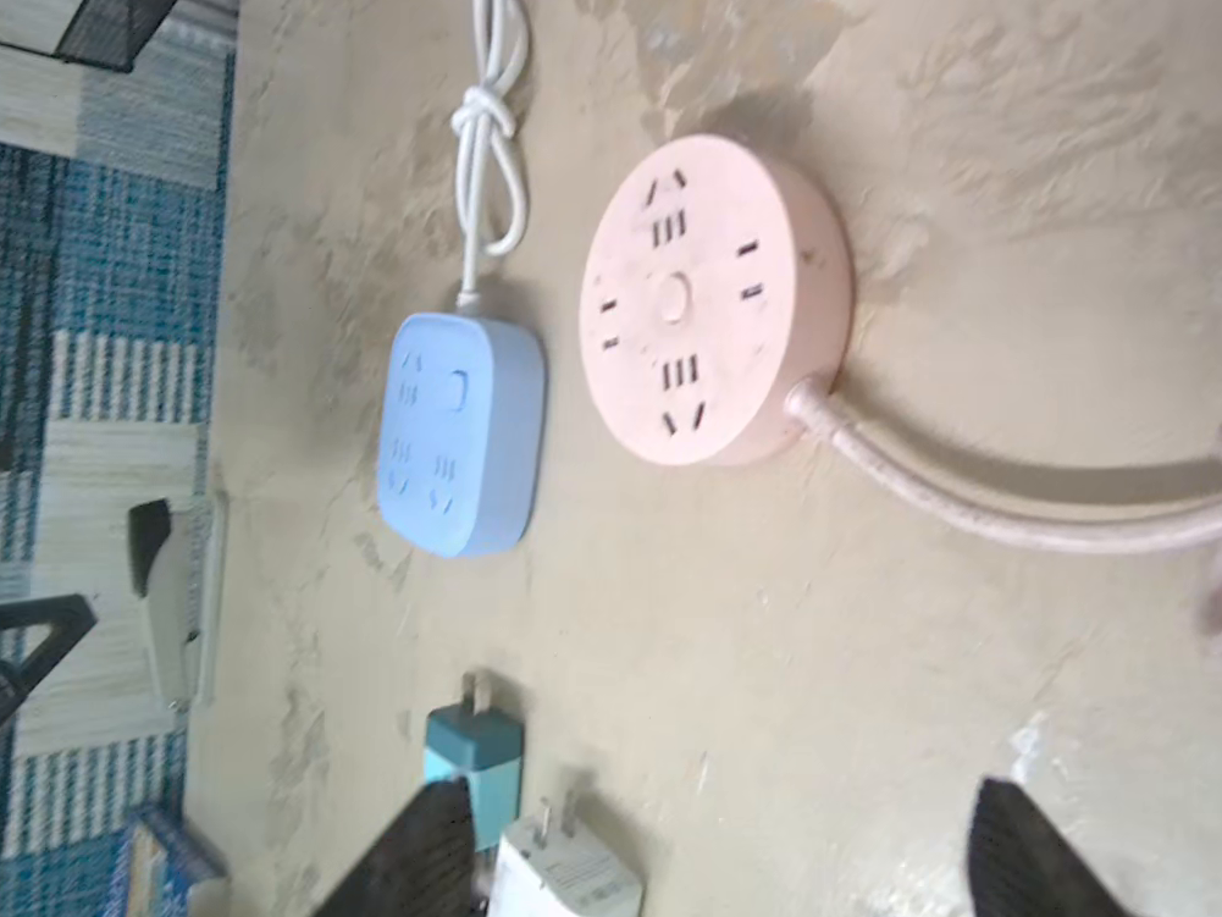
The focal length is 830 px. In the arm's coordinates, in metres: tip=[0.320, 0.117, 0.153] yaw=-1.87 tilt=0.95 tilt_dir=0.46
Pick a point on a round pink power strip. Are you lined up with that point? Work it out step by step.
Round pink power strip: at (722, 279)
Going straight down, the gripper lands at: (1132, 677)
Gap right in the picture ≈ -0.102 m
Gap up in the picture ≈ 0.101 m
Picture right, in the arm's axes = (cos(yaw), sin(yaw)) = (cos(-1.87), sin(-1.87)) = (-0.295, -0.956)
Picture up, in the arm's axes = (-sin(yaw), cos(yaw)) = (0.956, -0.295)
Move = gap right × picture right + gap up × picture up = -0.102 × (-0.295, -0.956) + 0.101 × (0.956, -0.295) = (0.127, 0.068) m
New position = tip + move = (0.320, 0.117) + (0.127, 0.068) = (0.447, 0.185) m
Length of the move = √(0.127² + 0.068²) = 0.144 m
Lined up (within 0.02 m)? 0.144 ≥ 0.02, so no
